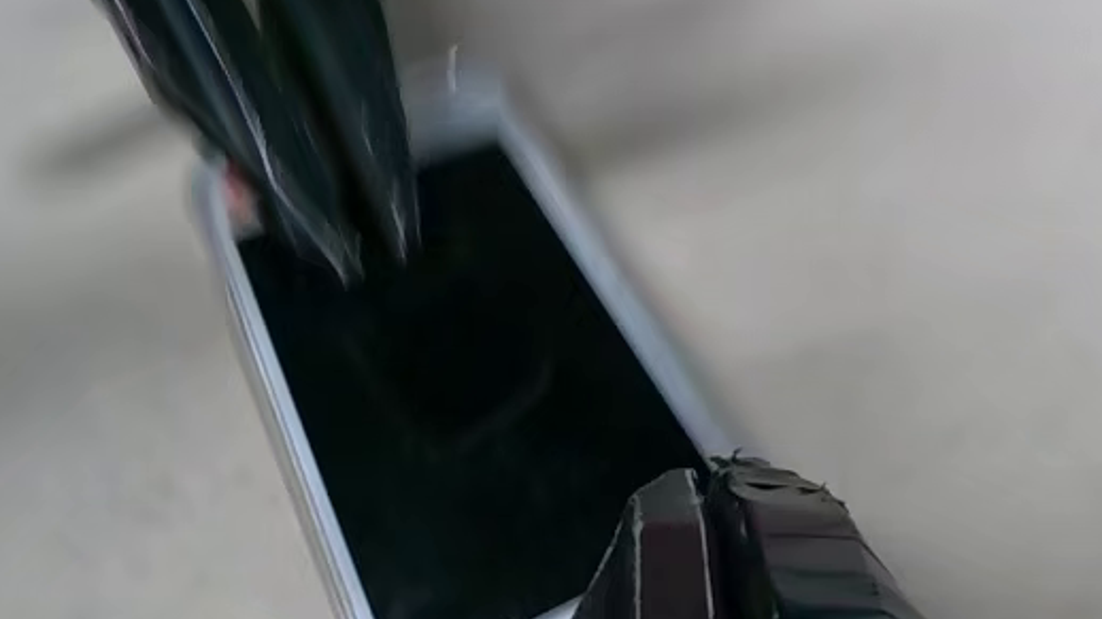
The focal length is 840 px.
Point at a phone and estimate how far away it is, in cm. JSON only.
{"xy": [471, 407], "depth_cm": 12.6}
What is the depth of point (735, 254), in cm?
14.0
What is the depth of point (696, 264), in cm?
13.9
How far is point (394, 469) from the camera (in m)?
0.122
